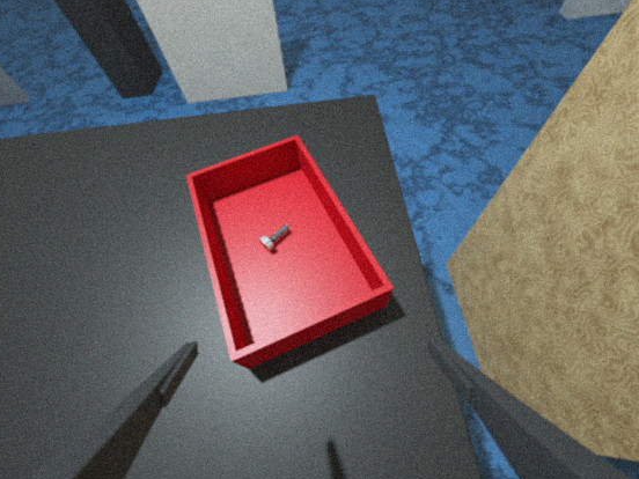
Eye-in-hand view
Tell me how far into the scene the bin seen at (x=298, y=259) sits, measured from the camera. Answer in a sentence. It's roughly 331 mm from the lens.
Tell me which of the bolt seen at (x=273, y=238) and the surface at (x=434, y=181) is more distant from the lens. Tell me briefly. The surface at (x=434, y=181).
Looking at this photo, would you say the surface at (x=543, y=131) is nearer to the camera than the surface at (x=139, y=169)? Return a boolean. False
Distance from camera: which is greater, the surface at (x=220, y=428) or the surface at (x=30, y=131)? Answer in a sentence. The surface at (x=30, y=131) is the farther one.
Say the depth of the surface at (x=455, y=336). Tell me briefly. Estimated at 995 mm.
